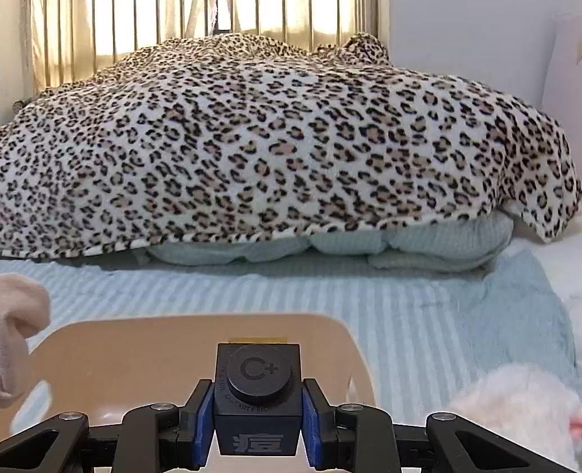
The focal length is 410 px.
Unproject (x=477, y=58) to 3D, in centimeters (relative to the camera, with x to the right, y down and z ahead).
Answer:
(61.7, -60.0, 120.5)

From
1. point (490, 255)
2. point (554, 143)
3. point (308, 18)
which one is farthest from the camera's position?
point (308, 18)

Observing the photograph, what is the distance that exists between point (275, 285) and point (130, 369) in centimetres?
33.6

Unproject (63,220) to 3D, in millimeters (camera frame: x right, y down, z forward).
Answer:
(-436, -42, 728)

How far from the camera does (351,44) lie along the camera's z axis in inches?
52.07

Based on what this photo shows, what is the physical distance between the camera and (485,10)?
113.6 centimetres

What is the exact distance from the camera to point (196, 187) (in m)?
0.691

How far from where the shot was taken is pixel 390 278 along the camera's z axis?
2.357 ft

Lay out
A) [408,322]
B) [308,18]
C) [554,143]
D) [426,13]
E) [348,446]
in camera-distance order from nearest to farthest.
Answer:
[348,446] < [408,322] < [554,143] < [426,13] < [308,18]

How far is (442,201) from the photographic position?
65.4 cm

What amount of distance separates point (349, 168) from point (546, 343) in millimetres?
403

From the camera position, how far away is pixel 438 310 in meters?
0.617

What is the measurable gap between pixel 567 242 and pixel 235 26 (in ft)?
5.641

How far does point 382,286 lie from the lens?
68.8 centimetres

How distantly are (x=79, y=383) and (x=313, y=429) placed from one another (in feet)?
1.256

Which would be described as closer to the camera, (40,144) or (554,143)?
(554,143)

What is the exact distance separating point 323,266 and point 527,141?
44.1 centimetres

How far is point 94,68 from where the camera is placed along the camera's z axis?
1.902 meters

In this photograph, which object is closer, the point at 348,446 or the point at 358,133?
the point at 348,446

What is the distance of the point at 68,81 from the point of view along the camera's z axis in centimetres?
178.5

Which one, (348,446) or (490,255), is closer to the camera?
(348,446)

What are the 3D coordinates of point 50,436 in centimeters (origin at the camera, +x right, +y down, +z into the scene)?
(-5.2, 4.2, 7.3)

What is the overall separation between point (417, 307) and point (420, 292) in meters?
0.047
